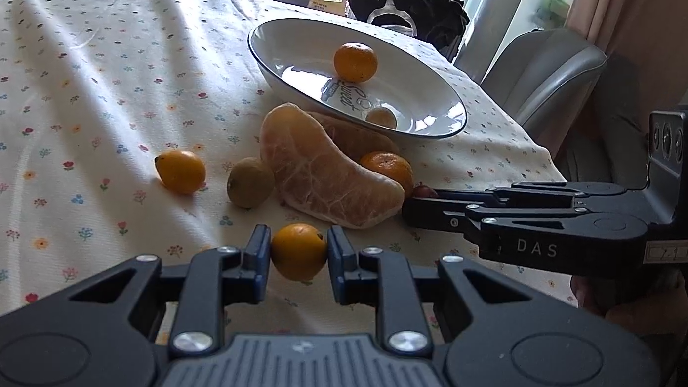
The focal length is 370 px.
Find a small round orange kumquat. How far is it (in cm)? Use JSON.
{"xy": [299, 251], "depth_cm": 12.7}
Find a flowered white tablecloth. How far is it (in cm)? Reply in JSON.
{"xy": [57, 114], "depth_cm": 21.3}
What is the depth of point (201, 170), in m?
0.20
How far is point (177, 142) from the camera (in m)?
0.23
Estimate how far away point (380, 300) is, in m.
0.07
